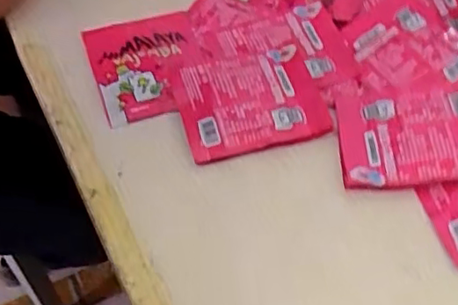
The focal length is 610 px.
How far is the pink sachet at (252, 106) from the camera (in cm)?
47.6
